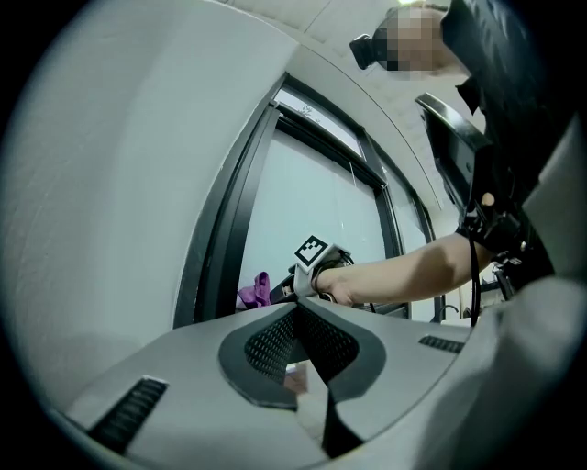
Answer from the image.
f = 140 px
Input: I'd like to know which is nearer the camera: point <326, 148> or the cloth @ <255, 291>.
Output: cloth @ <255, 291>
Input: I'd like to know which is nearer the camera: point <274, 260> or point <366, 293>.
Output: point <366, 293>
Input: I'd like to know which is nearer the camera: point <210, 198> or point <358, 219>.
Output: point <210, 198>
